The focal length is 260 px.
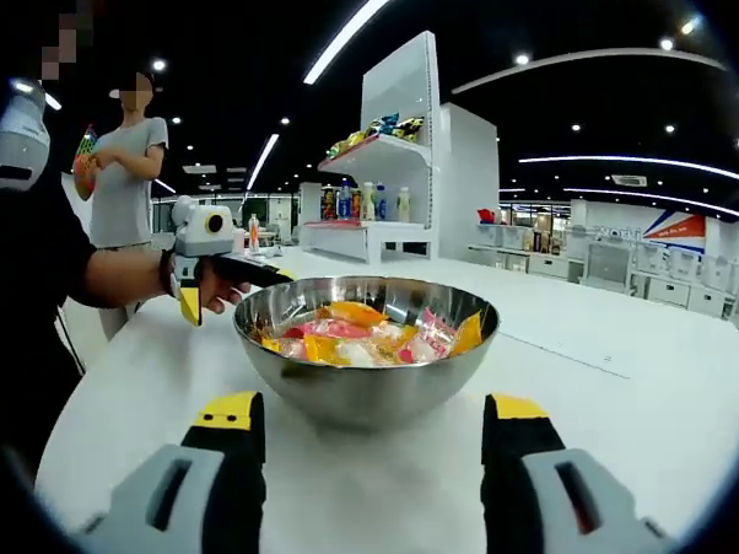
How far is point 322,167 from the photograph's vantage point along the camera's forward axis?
1.454 meters

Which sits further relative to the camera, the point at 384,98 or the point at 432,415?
the point at 384,98

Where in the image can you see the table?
[608, 431]

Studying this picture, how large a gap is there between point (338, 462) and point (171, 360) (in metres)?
0.236

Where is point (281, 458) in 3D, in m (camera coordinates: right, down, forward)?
(-0.059, 0.122, 0.135)

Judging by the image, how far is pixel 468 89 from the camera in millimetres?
2430

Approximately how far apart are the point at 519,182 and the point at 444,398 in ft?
21.354

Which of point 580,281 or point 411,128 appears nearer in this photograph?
point 411,128

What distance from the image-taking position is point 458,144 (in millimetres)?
2661

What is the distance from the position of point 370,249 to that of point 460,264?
39.9 centimetres

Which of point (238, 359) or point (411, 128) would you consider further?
point (411, 128)

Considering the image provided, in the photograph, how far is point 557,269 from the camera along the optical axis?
1779mm

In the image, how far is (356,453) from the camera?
0.147m

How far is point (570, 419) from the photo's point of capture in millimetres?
147

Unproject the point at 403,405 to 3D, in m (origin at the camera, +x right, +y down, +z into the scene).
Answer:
(0.016, 0.063, 0.116)

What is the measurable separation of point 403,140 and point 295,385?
1.110m

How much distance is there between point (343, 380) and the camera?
0.105 m

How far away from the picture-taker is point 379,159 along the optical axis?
1.176 metres
